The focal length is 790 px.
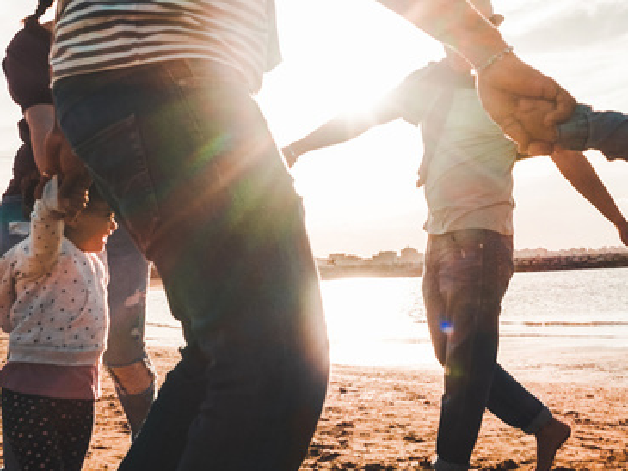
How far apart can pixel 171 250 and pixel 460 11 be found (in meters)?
0.67

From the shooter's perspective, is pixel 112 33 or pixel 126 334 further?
pixel 126 334

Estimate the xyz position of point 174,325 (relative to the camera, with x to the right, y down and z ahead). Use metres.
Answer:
(-4.09, 2.66, 24.45)

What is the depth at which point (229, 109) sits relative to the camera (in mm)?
1349

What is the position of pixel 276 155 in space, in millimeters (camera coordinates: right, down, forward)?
(-64, -140, 1387)

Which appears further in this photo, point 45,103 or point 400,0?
point 45,103

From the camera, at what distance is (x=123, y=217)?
1.43 metres

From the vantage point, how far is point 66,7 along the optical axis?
148 centimetres

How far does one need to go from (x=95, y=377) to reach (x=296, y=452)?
164 centimetres

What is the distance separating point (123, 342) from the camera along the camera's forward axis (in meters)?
3.53

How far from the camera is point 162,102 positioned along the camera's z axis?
4.33 feet

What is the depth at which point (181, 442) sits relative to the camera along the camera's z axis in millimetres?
1546

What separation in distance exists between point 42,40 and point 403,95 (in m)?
1.75

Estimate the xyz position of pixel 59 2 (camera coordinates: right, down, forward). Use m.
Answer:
(-0.48, -0.44, 1.53)

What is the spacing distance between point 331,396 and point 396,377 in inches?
81.2

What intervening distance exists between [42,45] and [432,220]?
1879mm

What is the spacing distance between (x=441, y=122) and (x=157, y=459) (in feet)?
8.58

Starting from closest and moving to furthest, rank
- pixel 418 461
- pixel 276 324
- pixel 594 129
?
1. pixel 276 324
2. pixel 594 129
3. pixel 418 461

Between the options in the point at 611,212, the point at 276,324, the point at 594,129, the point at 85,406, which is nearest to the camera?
the point at 276,324

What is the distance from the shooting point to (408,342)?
1629 centimetres

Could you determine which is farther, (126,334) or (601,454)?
(601,454)

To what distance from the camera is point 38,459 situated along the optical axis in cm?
257

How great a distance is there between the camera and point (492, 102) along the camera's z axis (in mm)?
1750
